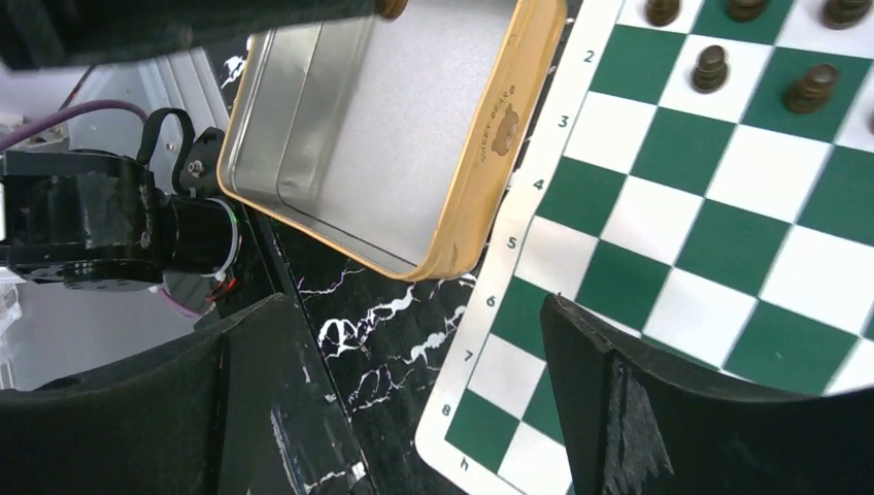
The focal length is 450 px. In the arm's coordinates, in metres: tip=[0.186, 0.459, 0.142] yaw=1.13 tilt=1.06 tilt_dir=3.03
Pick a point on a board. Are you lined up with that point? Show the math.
Board: pixel (686, 211)
Spot straight below the gripper: (527, 301)
Offset right in the image ≈ 0.082 m
Offset up in the image ≈ 0.043 m
Image right, in the arm's axes = (cos(yaw), sin(yaw)) = (cos(1.13), sin(1.13)) = (0.427, 0.904)
Image up, in the arm's axes = (-sin(yaw), cos(yaw)) = (-0.904, 0.427)
Move = offset right × image right + offset up × image up = 0.082 × (0.427, 0.904) + 0.043 × (-0.904, 0.427) = (-0.004, 0.092) m
Goal = tip + move = (0.186, 0.459) + (-0.004, 0.092) = (0.182, 0.551) m
Distance to move = √((-0.004)² + 0.092²) = 0.092 m
Lined up (within 0.02 m)? 0.092 ≥ 0.02, so no
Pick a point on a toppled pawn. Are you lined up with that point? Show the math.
Toppled pawn: pixel (808, 93)
Spot straight below the gripper: (527, 301)
Offset right in the image ≈ 0.128 m
Offset up in the image ≈ 0.085 m
Image right, in the arm's axes = (cos(yaw), sin(yaw)) = (cos(1.13), sin(1.13)) = (0.427, 0.904)
Image up, in the arm's axes = (-sin(yaw), cos(yaw)) = (-0.904, 0.427)
Move = offset right × image right + offset up × image up = 0.128 × (0.427, 0.904) + 0.085 × (-0.904, 0.427) = (-0.022, 0.152) m
Goal = tip + move = (0.186, 0.459) + (-0.022, 0.152) = (0.164, 0.611) m
Distance to move = √((-0.022)² + 0.152²) = 0.154 m
Lined up (within 0.02 m)? 0.154 ≥ 0.02, so no
